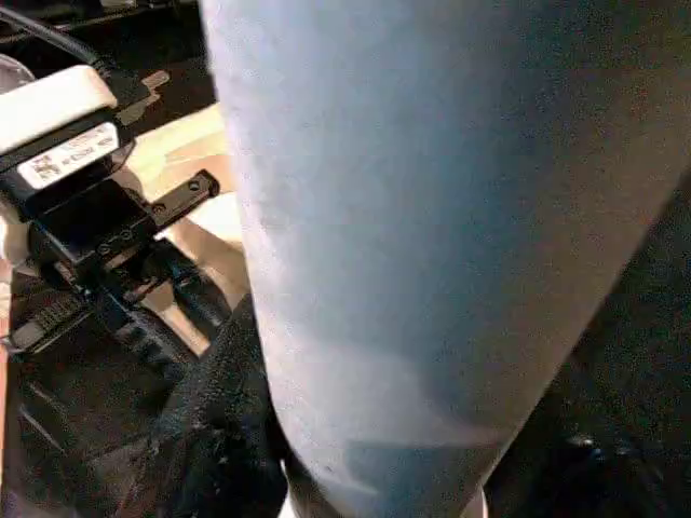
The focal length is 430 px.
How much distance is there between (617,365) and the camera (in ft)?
0.777

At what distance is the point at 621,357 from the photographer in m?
0.240

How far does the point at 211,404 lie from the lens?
0.252ft

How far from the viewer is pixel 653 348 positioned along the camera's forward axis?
244mm

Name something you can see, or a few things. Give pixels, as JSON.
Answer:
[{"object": "leg", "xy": [431, 217]}]
